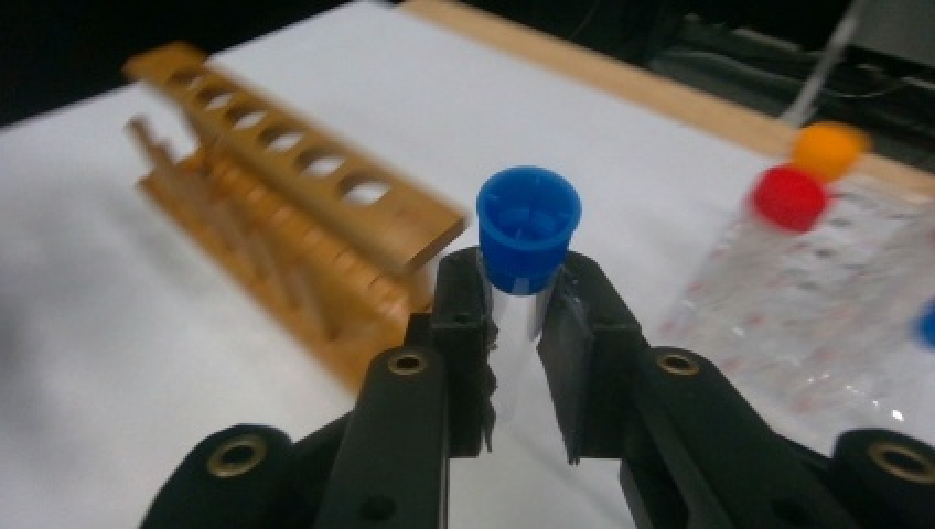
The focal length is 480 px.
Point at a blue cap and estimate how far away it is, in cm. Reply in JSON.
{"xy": [528, 199], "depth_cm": 7.7}
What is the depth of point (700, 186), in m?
0.341
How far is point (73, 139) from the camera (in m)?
0.379
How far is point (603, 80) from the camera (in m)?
0.479
